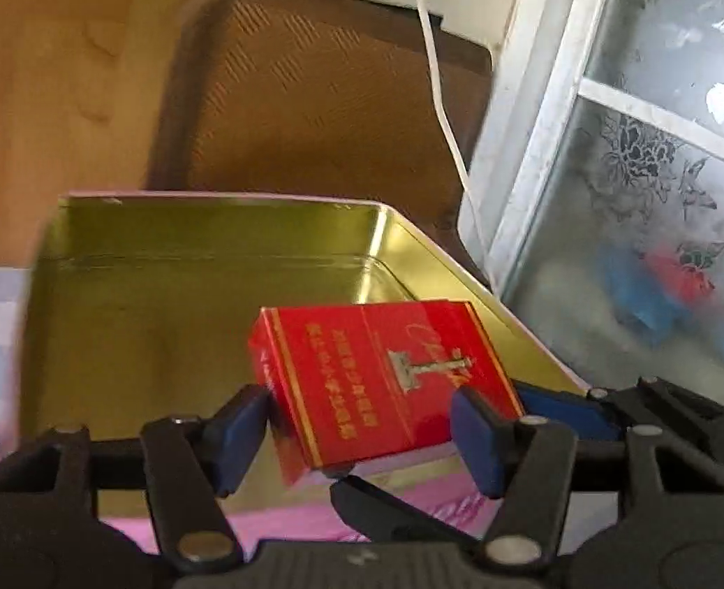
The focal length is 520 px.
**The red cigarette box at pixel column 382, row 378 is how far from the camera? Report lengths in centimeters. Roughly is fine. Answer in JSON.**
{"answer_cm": 14}

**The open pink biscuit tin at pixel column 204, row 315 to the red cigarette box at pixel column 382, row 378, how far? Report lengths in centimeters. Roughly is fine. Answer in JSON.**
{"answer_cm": 26}

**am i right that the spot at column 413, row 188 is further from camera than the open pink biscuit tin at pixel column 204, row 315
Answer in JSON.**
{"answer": true}

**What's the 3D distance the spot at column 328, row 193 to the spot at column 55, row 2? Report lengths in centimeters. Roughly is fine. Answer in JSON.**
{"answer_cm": 29}

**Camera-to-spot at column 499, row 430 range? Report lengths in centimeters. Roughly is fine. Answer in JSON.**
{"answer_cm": 10}

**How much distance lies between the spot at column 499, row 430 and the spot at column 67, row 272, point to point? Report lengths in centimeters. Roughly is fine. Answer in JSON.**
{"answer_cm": 37}

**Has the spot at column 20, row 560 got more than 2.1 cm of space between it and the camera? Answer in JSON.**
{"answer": true}

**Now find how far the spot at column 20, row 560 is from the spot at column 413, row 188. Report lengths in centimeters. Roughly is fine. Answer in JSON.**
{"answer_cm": 51}

